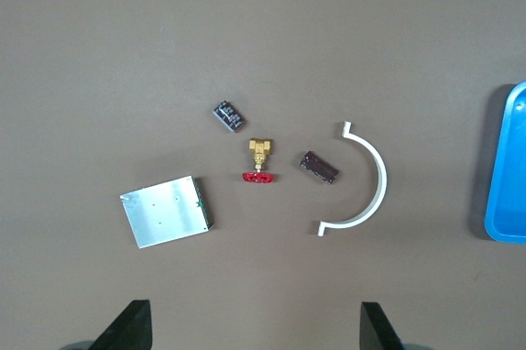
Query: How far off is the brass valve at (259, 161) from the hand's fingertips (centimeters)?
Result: 43.9 cm
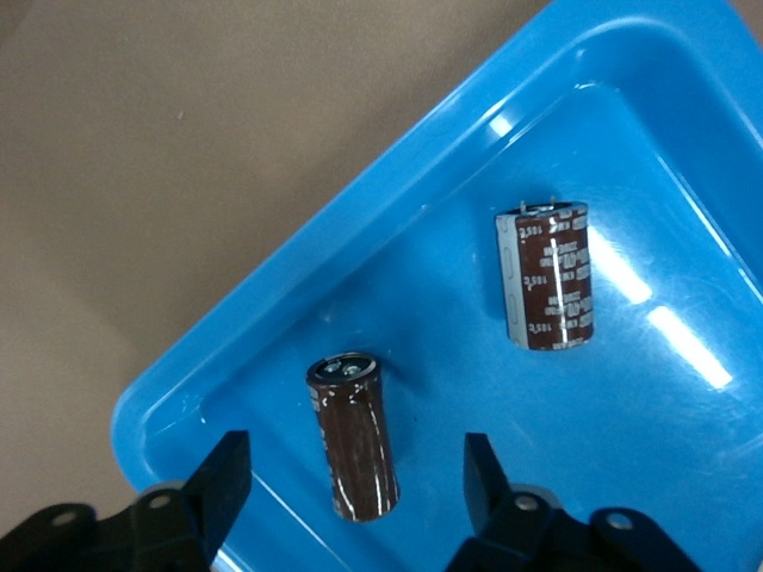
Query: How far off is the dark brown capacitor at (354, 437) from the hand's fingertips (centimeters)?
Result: 1.2 cm
